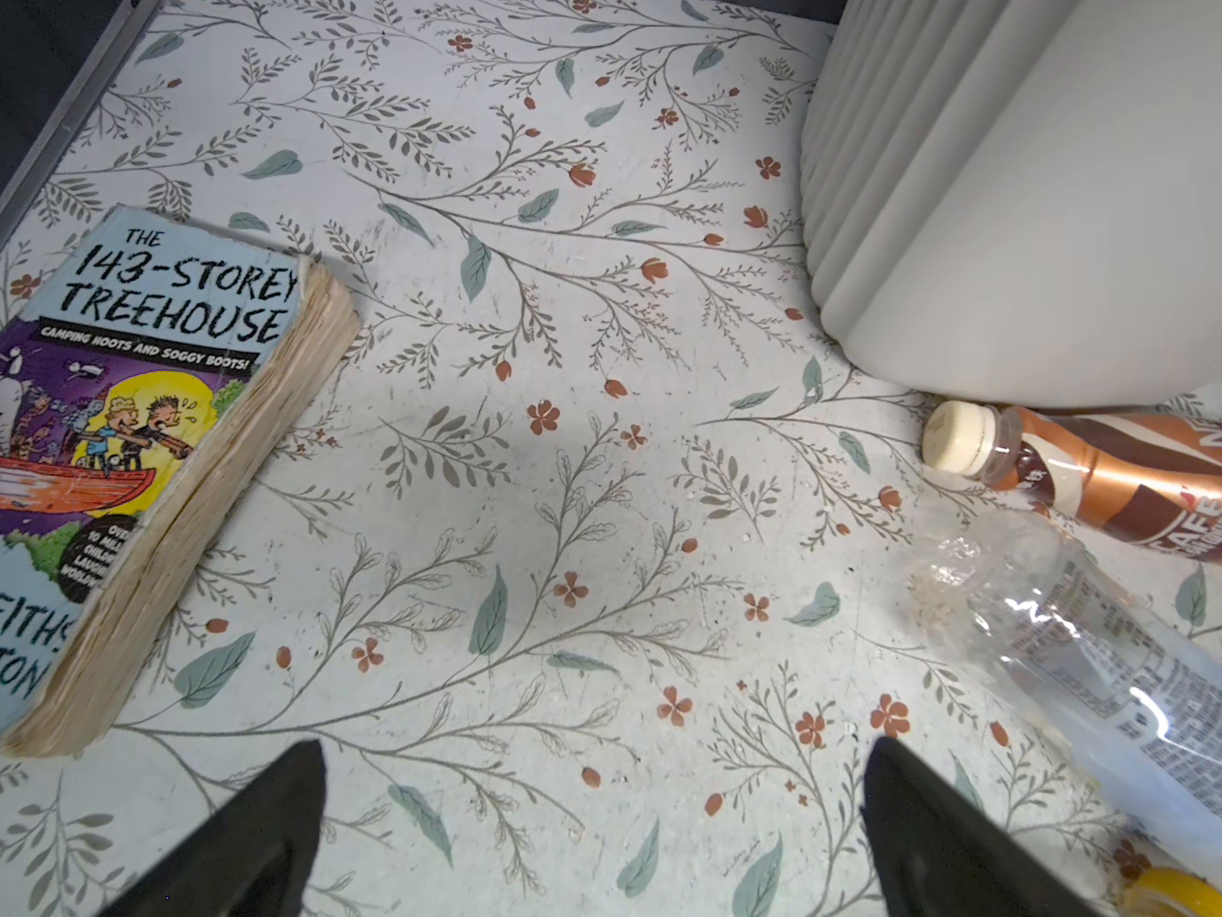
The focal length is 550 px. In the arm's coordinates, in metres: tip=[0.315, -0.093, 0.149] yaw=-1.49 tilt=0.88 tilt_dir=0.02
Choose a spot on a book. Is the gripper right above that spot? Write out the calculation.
Book: pixel (11, 549)
Going straight down, the gripper lands at: (559, 742)
Gap right in the picture ≈ -0.205 m
Gap up in the picture ≈ 0.063 m
Picture right, in the arm's axes = (cos(yaw), sin(yaw)) = (cos(-1.49), sin(-1.49)) = (0.081, -0.997)
Picture up, in the arm's axes = (-sin(yaw), cos(yaw)) = (0.997, 0.081)
Move = gap right × picture right + gap up × picture up = -0.205 × (0.081, -0.997) + 0.063 × (0.997, 0.081) = (0.046, 0.209) m
New position = tip + move = (0.315, -0.093) + (0.046, 0.209) = (0.361, 0.116) m
Distance to move = √(0.046² + 0.209²) = 0.214 m
Lined up (within 0.02 m)? 0.214 ≥ 0.02, so no
